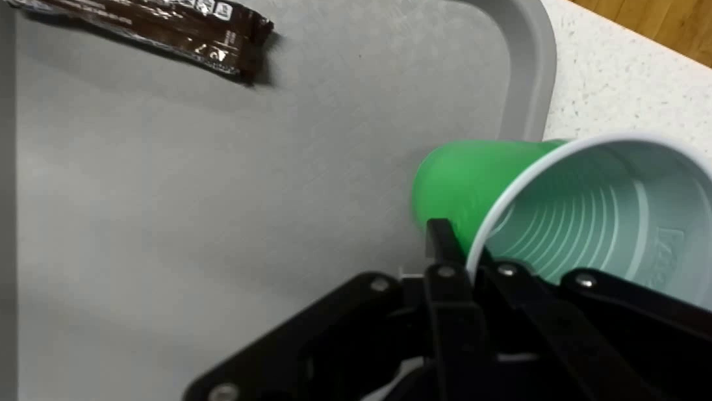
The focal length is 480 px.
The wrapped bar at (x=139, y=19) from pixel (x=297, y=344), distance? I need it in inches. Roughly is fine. Roughly 8 inches.
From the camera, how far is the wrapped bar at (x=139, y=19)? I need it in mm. Roughly 238 millimeters.
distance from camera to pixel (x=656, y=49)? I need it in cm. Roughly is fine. Roughly 28 centimeters.
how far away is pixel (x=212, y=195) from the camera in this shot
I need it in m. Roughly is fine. Roughly 0.27 meters.
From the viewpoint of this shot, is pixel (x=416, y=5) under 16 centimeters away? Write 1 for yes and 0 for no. 0
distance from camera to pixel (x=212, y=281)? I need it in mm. Roughly 283 millimeters.
